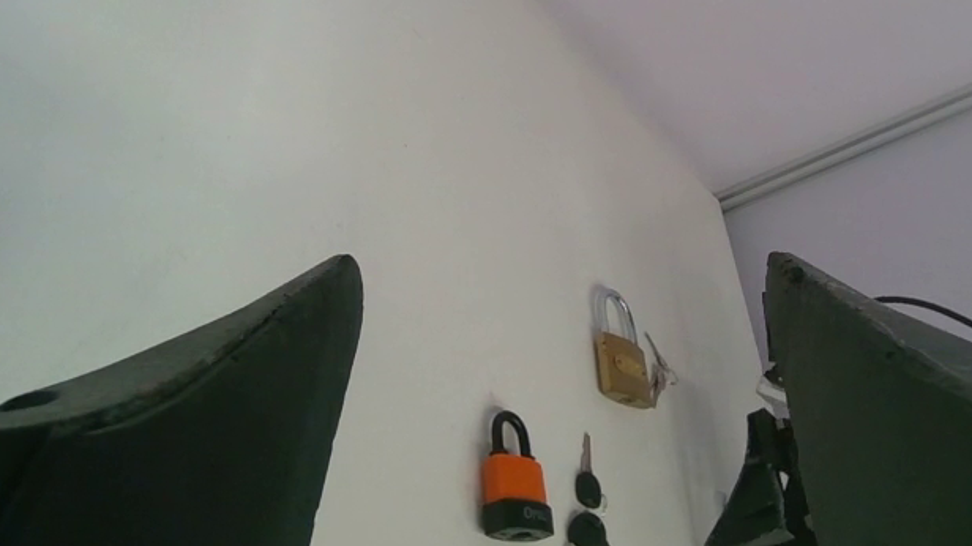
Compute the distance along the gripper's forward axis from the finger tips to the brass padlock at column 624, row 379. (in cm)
Approx. 14.9 centimeters

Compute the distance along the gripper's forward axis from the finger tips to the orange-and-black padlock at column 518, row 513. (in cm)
Approx. 1.7 centimeters

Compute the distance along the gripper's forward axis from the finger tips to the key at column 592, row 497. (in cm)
Approx. 5.0 centimeters

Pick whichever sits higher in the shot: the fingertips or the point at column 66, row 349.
The fingertips

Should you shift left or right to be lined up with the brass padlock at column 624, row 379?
Right

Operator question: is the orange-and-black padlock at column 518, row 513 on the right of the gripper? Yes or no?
No

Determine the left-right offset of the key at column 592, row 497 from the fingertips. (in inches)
Right by 0.7 inches

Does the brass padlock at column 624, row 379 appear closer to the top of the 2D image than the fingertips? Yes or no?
No

